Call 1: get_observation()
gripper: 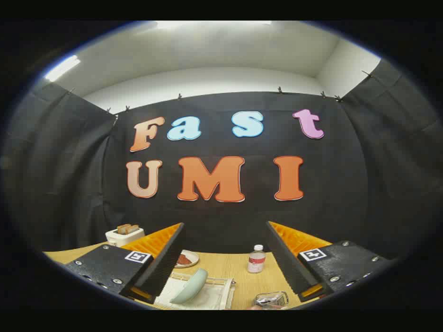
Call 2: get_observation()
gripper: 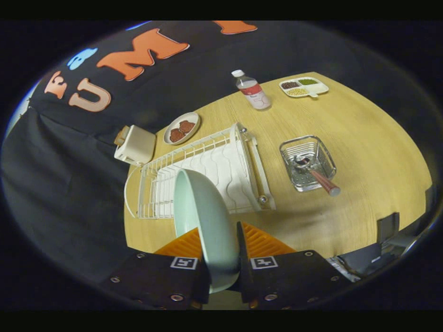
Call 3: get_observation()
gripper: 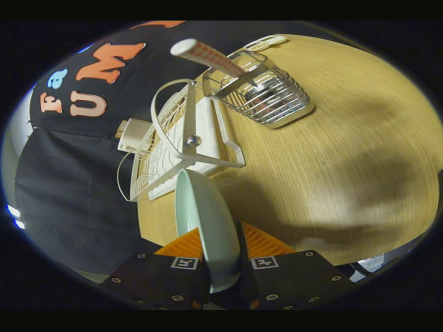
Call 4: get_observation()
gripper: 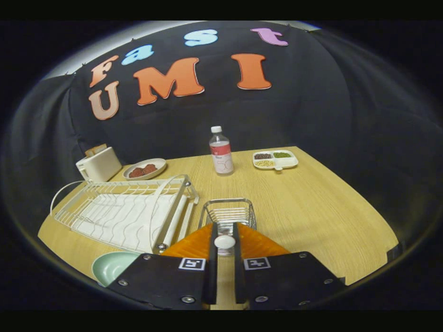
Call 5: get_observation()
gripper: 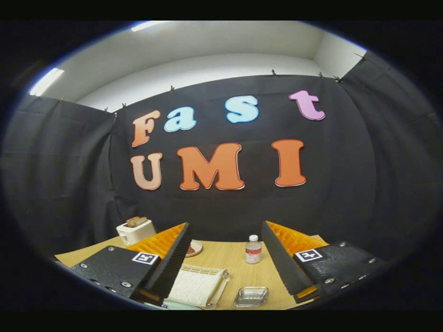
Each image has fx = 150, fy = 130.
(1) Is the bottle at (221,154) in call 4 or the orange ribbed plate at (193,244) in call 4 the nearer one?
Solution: the orange ribbed plate
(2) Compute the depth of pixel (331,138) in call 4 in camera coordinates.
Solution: 27.2 inches
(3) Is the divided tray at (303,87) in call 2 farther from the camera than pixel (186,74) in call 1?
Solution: no
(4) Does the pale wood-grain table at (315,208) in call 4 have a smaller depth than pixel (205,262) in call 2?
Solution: no
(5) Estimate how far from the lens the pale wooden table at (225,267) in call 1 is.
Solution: 21.6 inches
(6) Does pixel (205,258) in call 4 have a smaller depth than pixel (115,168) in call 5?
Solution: yes
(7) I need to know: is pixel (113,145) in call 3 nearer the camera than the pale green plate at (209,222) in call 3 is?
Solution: no
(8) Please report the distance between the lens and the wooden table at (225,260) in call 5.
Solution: 22.4 inches
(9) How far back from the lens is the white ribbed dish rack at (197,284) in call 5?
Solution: 14.8 inches
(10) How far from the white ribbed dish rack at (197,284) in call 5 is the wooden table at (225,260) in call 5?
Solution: 8.6 inches
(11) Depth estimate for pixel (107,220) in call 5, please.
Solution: 35.7 inches
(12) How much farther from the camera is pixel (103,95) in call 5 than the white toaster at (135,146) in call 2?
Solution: 26.9 inches
